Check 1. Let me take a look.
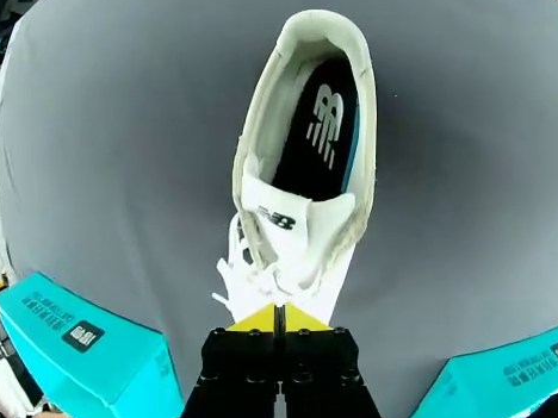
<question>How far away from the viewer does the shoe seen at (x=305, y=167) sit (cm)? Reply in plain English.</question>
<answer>In this image, the depth of the shoe seen at (x=305, y=167) is roughly 18.4 centimeters.</answer>
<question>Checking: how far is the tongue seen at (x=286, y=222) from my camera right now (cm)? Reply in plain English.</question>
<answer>The distance from the camera to the tongue seen at (x=286, y=222) is 12.2 centimeters.</answer>
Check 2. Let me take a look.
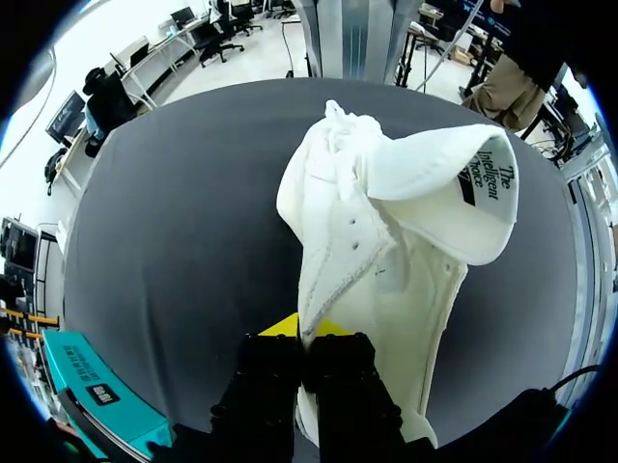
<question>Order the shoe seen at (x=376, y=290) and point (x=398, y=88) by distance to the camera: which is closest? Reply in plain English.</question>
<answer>Of the shoe seen at (x=376, y=290) and point (x=398, y=88), the shallower in depth is the shoe seen at (x=376, y=290).</answer>
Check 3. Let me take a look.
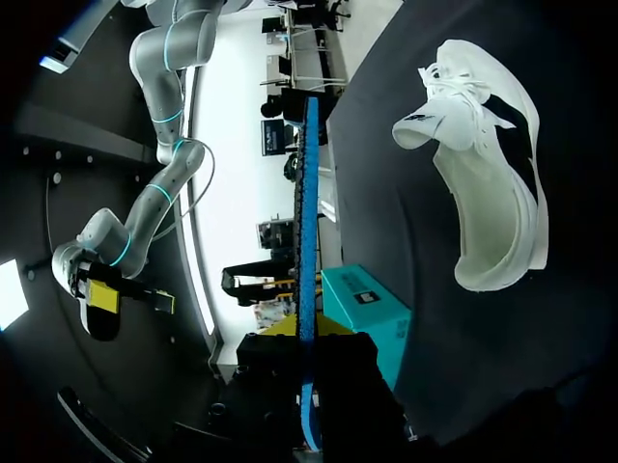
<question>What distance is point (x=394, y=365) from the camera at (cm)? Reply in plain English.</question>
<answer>By my estimate, point (x=394, y=365) is 40.8 centimeters from the camera.</answer>
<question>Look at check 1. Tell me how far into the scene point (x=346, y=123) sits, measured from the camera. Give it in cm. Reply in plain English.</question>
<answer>The depth at point (x=346, y=123) is 16.0 centimeters.</answer>
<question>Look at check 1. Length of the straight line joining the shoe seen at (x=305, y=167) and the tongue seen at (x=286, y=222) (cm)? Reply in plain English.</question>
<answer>The real-world distance between the shoe seen at (x=305, y=167) and the tongue seen at (x=286, y=222) is approximately 7.5 centimeters.</answer>
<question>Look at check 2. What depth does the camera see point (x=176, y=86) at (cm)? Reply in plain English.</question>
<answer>Point (x=176, y=86) appears at a camera distance of 182.7 centimeters.</answer>
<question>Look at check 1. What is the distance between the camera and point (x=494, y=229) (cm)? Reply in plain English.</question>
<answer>Point (x=494, y=229) is at a depth of 20.7 centimeters.</answer>
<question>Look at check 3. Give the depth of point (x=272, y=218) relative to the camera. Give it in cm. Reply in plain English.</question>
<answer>From the lens, point (x=272, y=218) is about 314.2 centimeters away.</answer>
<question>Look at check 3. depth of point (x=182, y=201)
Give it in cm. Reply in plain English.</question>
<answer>Relative to the camera, point (x=182, y=201) sits at a depth of 260.8 centimeters.</answer>
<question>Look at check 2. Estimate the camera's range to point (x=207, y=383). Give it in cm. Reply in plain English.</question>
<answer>Along the camera's viewing axis, point (x=207, y=383) is 18.4 centimeters out.</answer>
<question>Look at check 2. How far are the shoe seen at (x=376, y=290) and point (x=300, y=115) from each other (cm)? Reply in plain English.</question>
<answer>The segment joining the shoe seen at (x=376, y=290) and point (x=300, y=115) has a length of 27.7 centimeters.</answer>
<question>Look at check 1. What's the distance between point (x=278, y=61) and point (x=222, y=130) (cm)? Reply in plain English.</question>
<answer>Going straight from point (x=278, y=61) to point (x=222, y=130) covers 11.0 centimeters.</answer>
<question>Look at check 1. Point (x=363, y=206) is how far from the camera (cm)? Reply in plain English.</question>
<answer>The camera's distance to point (x=363, y=206) comes out to 12.7 centimeters.</answer>
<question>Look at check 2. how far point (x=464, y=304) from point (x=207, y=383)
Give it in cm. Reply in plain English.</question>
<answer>As the crow flies, point (x=464, y=304) to point (x=207, y=383) is 33.4 centimeters.</answer>
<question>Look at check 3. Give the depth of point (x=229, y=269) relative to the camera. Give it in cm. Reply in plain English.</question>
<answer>The camera's distance to point (x=229, y=269) comes out to 234.5 centimeters.</answer>
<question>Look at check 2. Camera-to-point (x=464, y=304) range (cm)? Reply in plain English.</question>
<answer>Looking through the camera, point (x=464, y=304) is about 18.3 centimeters away.</answer>
